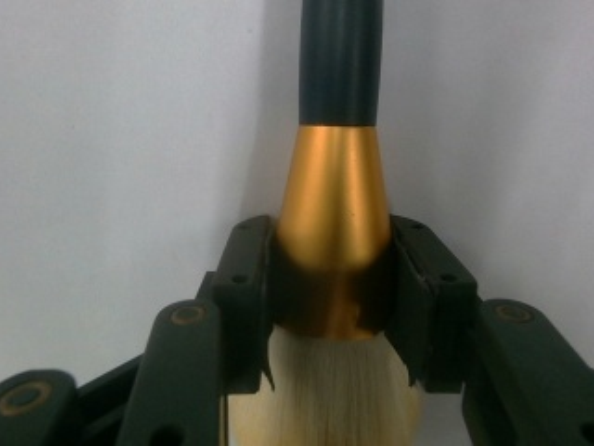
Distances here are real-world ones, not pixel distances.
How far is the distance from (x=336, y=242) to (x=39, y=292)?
85mm

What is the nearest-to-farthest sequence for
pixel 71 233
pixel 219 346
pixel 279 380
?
pixel 219 346
pixel 279 380
pixel 71 233

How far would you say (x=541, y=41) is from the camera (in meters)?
0.096

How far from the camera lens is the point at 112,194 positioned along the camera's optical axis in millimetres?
101

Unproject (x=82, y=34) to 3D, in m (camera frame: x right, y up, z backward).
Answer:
(-0.049, 0.043, -0.091)

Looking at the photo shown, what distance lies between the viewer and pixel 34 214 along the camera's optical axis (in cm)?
10.2

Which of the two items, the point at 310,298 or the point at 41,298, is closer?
the point at 310,298

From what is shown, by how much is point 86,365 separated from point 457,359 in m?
0.101

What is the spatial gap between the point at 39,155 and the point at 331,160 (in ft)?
0.240

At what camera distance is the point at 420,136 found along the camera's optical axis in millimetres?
101

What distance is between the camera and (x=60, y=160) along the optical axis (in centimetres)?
9.8

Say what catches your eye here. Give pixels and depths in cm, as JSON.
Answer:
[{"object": "bristles", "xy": [327, 394], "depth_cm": 8.0}, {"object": "dark handle", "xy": [342, 56], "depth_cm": 7.2}]

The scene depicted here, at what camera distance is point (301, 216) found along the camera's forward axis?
8.0 centimetres

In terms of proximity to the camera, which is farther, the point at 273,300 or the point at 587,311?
the point at 587,311

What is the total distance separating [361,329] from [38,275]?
0.285 feet

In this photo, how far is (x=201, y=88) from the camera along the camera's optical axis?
0.095 m

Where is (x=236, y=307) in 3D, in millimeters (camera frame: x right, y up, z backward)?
(-10, -15, -69)

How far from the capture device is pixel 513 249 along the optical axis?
11.1cm
